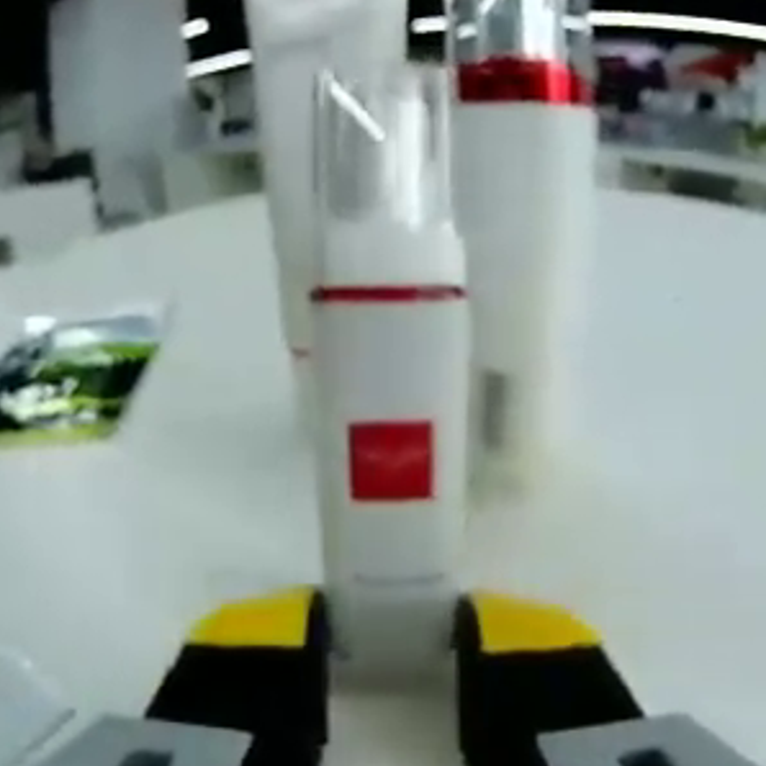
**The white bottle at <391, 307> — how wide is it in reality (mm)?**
24 mm.

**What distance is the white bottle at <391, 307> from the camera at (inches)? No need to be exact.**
3 in.

